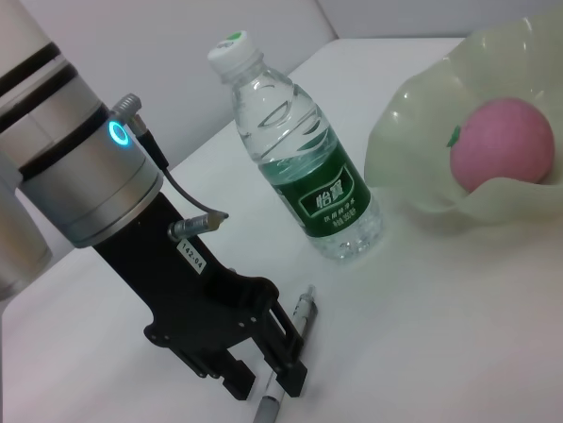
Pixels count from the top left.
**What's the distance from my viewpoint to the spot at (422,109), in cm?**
About 45.1 cm

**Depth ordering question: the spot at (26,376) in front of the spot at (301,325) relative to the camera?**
No

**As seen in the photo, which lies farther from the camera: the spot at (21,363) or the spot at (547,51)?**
The spot at (21,363)

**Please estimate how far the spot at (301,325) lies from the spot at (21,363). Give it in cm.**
About 36.0 cm

